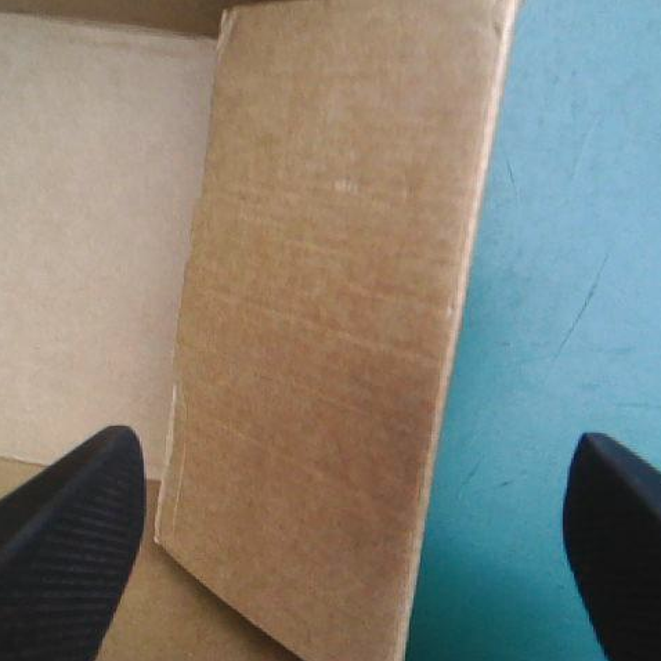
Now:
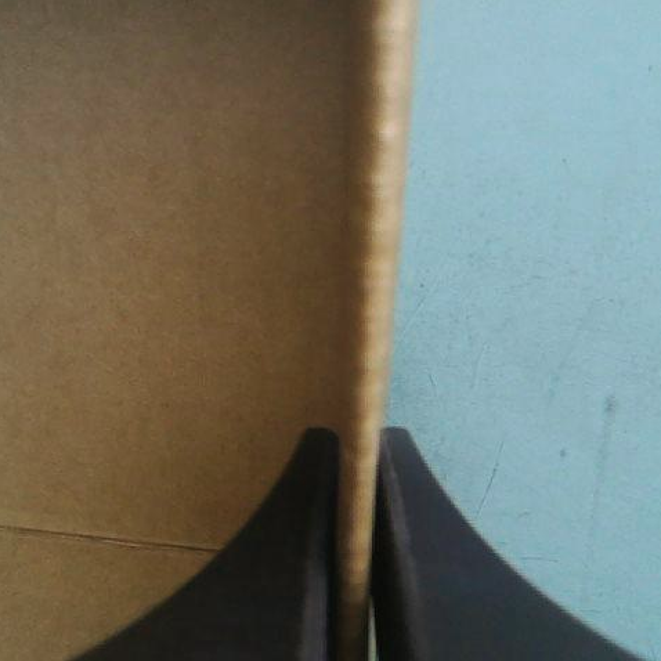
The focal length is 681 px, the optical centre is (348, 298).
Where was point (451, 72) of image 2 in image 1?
out of view
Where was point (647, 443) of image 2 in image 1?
out of view
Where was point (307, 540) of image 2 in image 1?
on the gripper
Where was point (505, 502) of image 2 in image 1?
[602, 335]
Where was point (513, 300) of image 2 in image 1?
[648, 44]
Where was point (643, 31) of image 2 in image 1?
out of view
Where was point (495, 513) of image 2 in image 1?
[587, 349]
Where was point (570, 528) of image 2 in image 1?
out of view
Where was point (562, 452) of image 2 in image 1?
out of view
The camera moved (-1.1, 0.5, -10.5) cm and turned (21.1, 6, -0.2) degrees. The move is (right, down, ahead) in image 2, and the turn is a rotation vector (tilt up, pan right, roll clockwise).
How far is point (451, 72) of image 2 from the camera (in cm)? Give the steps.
In image 1: out of view, so can't triangulate
Depth by eye ≈ 42.9 cm
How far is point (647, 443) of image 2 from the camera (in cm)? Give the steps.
In image 1: out of view, so can't triangulate
Depth by eye ≈ 36.7 cm
